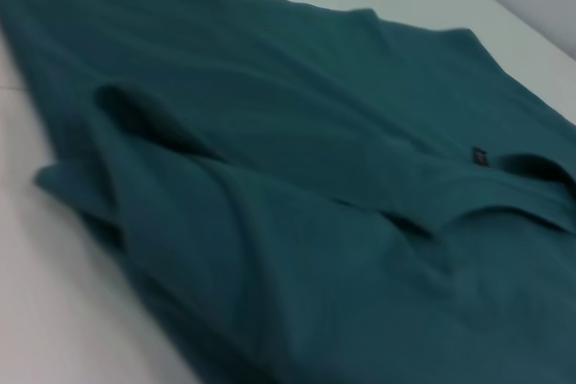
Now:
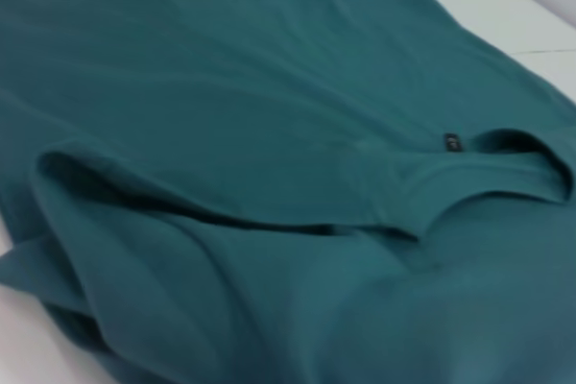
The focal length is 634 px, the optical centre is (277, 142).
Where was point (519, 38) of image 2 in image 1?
out of view
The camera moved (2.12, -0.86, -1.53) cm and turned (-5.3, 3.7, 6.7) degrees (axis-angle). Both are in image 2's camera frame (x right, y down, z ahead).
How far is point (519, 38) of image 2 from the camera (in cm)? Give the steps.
In image 1: out of view, so can't triangulate
Depth ≈ 71.9 cm
